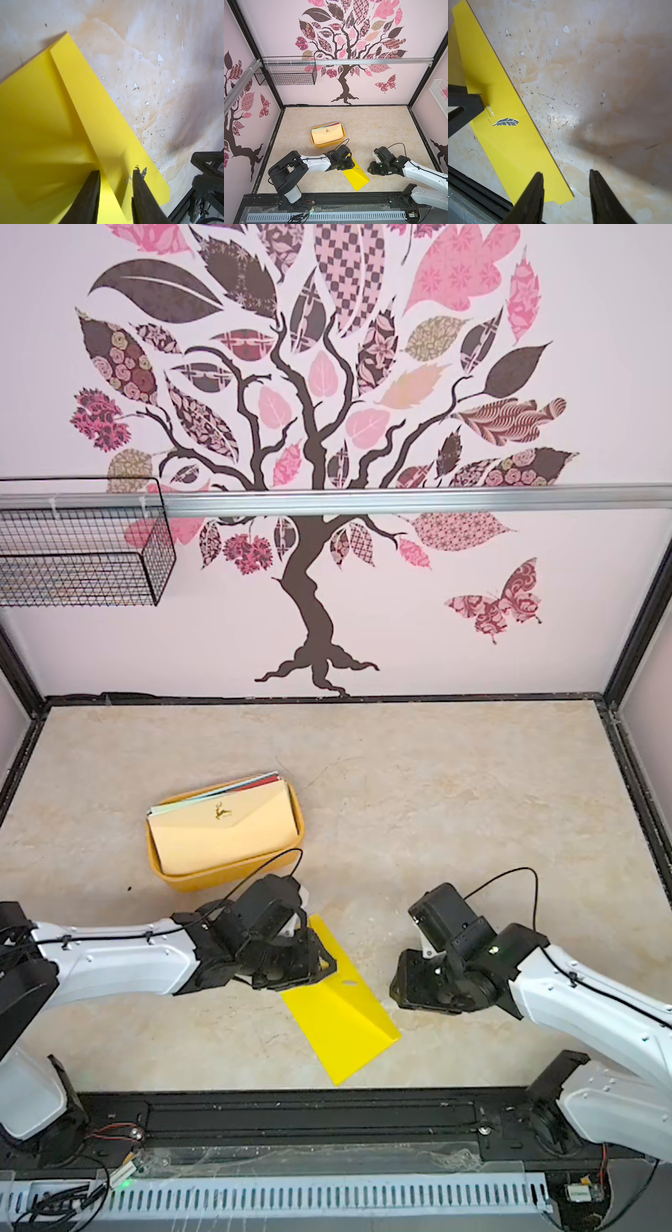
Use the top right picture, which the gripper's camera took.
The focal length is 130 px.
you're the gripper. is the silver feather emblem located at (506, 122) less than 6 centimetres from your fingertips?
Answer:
No.
